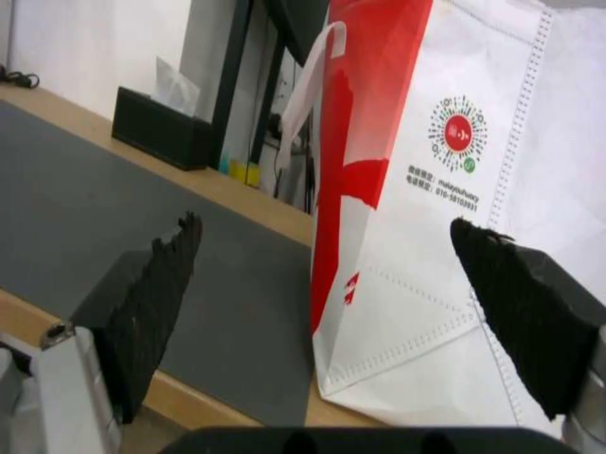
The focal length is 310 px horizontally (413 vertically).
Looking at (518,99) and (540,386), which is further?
(518,99)

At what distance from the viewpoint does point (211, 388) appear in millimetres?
228

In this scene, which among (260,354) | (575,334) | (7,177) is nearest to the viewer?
(575,334)

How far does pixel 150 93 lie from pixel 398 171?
0.885m

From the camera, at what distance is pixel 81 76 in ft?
3.036

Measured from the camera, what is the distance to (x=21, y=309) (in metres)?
0.247

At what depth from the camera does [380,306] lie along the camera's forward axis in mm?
255

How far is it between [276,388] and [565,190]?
26.0cm

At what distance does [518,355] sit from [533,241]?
186 millimetres

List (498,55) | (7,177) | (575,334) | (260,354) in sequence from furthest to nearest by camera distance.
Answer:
1. (7,177)
2. (260,354)
3. (498,55)
4. (575,334)

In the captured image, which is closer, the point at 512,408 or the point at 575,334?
the point at 575,334

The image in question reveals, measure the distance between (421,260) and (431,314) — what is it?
0.036m

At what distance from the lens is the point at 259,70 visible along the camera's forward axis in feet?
4.310

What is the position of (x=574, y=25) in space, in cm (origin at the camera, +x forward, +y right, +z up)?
(22.1, 19.8, 11.0)

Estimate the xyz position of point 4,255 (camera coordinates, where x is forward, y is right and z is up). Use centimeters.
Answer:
(27.6, -27.4, -2.1)

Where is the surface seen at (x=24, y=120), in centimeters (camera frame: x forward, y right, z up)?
(52.7, -48.9, 13.8)

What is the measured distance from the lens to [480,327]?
0.250 metres

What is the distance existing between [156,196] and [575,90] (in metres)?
0.522

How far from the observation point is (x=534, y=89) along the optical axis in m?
0.227

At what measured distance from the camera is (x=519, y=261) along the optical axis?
0.094 meters

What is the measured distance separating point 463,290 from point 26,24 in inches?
51.08

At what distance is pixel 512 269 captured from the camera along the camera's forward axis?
9.7 centimetres
